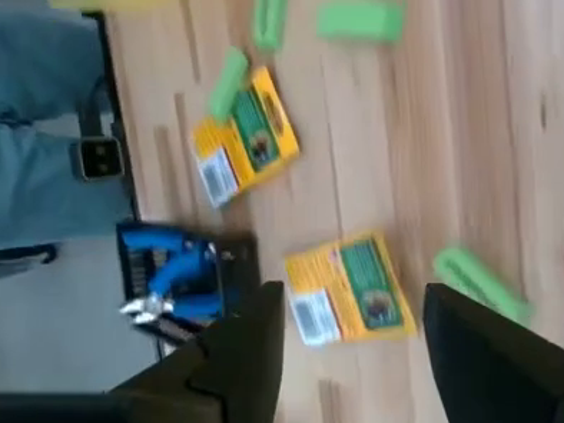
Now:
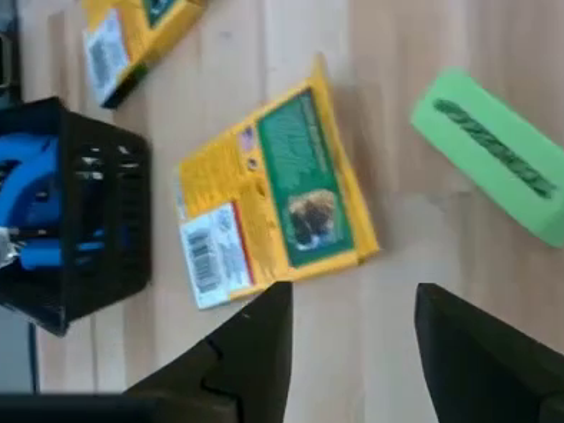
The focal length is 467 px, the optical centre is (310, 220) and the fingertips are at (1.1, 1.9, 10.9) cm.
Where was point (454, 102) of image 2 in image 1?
[454, 261]
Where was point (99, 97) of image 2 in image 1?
[214, 204]
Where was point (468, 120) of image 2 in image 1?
[461, 272]
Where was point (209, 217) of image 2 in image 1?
[310, 295]
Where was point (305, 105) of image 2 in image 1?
[370, 245]
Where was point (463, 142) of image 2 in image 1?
[458, 283]
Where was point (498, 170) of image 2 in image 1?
[476, 298]
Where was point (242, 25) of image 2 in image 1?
[318, 175]
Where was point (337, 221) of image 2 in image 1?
[392, 310]
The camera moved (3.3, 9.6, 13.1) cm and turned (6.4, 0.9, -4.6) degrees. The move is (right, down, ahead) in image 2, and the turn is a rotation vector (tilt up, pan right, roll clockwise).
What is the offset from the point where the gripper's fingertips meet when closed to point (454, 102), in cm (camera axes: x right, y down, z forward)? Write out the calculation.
Same point in image 1: (454, 261)
Lens distortion: small
Without the rotation = (454, 261) rotated by (-6.4, -0.9, 4.6) degrees = (443, 325)
Shift in y = 325 - 102 = 223 px
Pixels from centre = 325 - 220 = 105 px
Depth = (focal length · move down - pixels from centre · move ahead) / shift = (467 · 9.6 - 105 · 13.1) / 223 = (4483.2 - 1375.5) / 223 = 3107.7 / 223 = 13.9 cm
Right of the camera = (x - centre x) · depth / focal length = (454 - 310) · 13.9 / 467 = 4.3 cm
Down from the camera = (y - centre y) · depth / focal length = (102 - 220) · 13.9 / 467 = -3.5 cm
Offset = (right, down, depth) - fingertips = (4.3, -3.5, 13.9) - (1.1, 1.9, 10.9) = (3.2, -5.4, 3.0) cm
Is that point where the fingertips would close? no
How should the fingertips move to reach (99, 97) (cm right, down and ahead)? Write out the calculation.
Same point in image 1: (214, 204)
Lens distortion: small
Without the rotation = (214, 204) rotated by (-6.4, -0.9, 4.6) degrees = (206, 248)
Shift in y = 248 - 97 = 151 px
Pixels from centre = 248 - 220 = 28 px
Depth = (focal length · move down - pixels from centre · move ahead) / shift = (467 · 9.6 - 28 · 13.1) / 151 = (4483.2 - 366.8) / 151 = 4116.4 / 151 = 27.3 cm
Right of the camera = (x - centre x) · depth / focal length = (99 - 310) · 27.3 / 467 = -12.3 cm
Down from the camera = (y - centre y) · depth / focal length = (97 - 220) · 27.3 / 467 = -7.2 cm
Offset = (right, down, depth) - fingertips = (-12.3, -7.2, 27.3) - (1.1, 1.9, 10.9) = (-13.4, -9.1, 16.4) cm
Is that point where the fingertips would close? no
